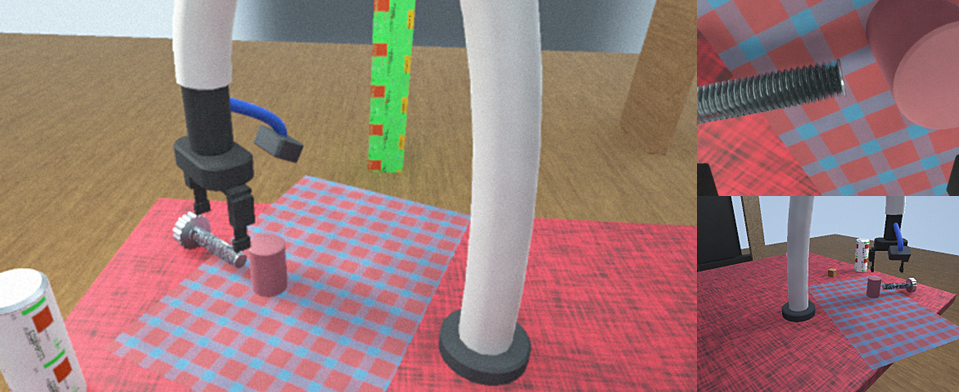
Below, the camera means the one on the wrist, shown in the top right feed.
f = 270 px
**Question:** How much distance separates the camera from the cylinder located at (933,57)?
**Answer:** 8.6cm

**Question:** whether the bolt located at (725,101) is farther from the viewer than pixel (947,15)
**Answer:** yep

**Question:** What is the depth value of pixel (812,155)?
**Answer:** 19.0cm

